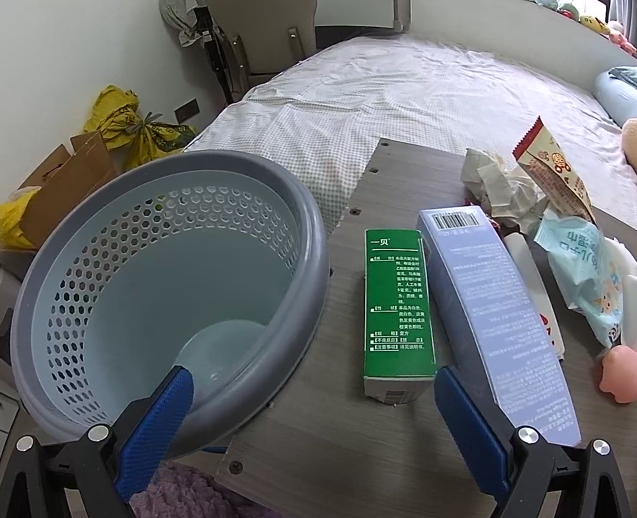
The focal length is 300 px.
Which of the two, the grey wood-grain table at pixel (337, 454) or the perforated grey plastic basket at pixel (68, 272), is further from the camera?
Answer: the perforated grey plastic basket
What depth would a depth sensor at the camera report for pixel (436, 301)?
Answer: approximately 161 millimetres
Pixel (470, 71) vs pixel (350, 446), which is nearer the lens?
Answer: pixel (350, 446)
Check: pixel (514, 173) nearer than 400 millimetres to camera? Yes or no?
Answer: yes
